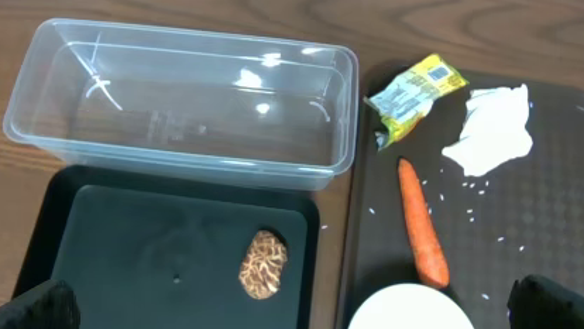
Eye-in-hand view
Query: Would a small move of the gripper to the camera's right take it farther from the small orange carrot @ (430, 263)?
A) no
B) yes
Result: A
Query: Which direction, right or left, do you sweep the small orange carrot @ (430, 263) to get it closer to the gripper, as the camera sees it?
A) right
B) left
Result: B
